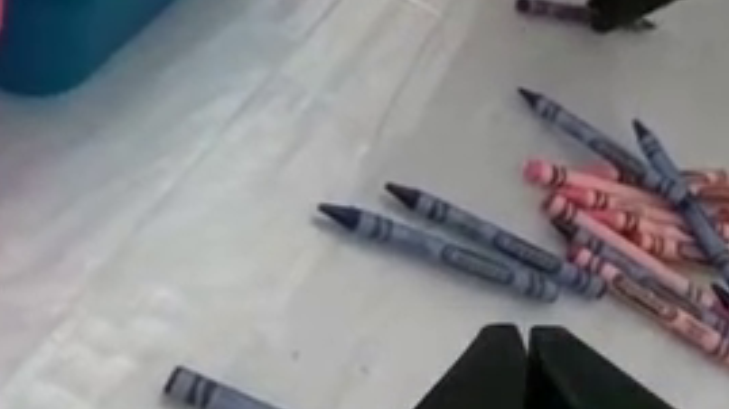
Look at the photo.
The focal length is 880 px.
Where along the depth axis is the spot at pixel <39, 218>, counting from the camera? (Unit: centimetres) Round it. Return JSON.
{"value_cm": 28}

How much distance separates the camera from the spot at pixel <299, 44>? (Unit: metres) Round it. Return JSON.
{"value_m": 0.38}

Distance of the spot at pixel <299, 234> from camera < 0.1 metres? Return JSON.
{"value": false}

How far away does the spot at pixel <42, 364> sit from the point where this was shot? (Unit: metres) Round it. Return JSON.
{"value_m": 0.25}

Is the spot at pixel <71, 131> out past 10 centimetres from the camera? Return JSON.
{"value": true}

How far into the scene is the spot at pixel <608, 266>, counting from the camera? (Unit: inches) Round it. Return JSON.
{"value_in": 14}

